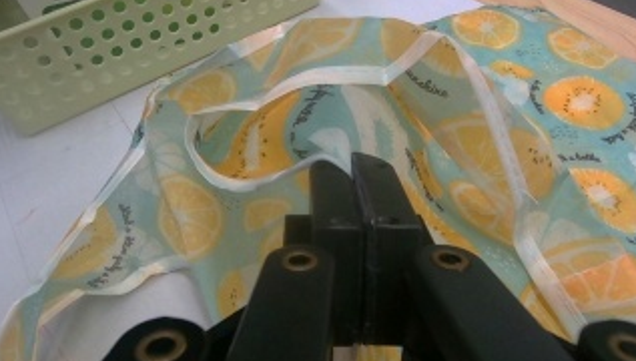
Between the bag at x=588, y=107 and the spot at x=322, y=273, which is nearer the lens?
The spot at x=322, y=273 is nearer the lens.

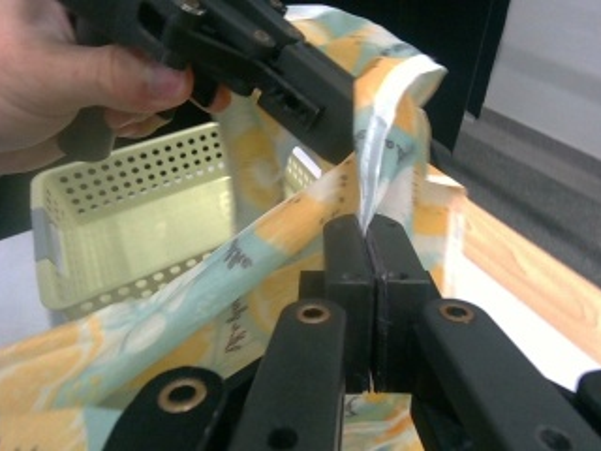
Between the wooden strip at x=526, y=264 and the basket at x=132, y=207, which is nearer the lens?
The wooden strip is nearer the lens.

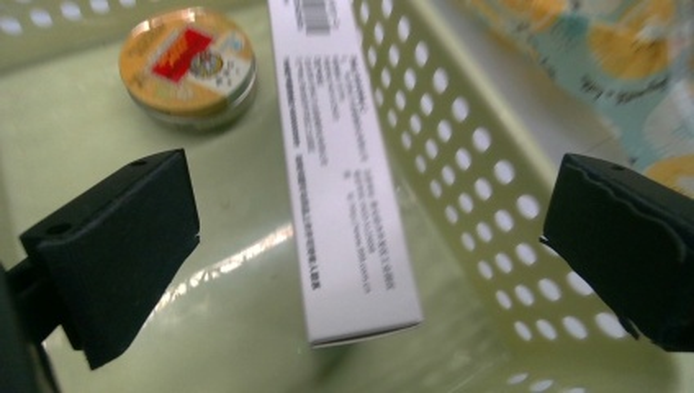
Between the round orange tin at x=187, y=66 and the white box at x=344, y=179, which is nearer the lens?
The white box is nearer the lens.

